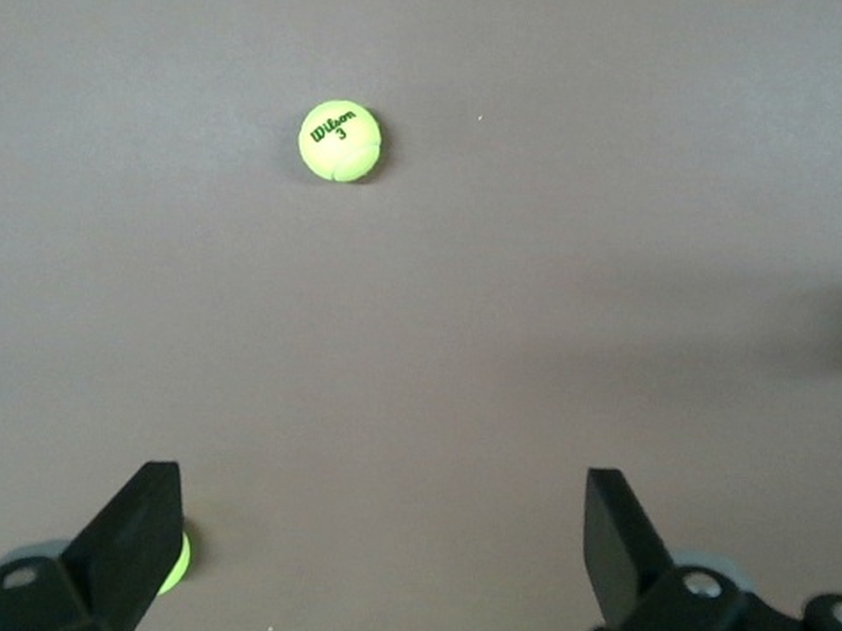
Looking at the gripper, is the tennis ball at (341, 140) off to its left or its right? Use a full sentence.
To bring the tool in line with the tennis ball at (341, 140), nudge it left.
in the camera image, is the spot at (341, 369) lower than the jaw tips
No.
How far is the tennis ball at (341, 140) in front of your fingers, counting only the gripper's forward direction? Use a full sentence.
The along-axis distance from the fingertips to the tennis ball at (341, 140) works out to 410 millimetres.
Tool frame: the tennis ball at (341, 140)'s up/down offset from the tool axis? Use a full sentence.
The gripper's vertical error to the tennis ball at (341, 140), expressed in its own frame, is 113 millimetres up.
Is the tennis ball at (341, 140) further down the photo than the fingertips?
No.
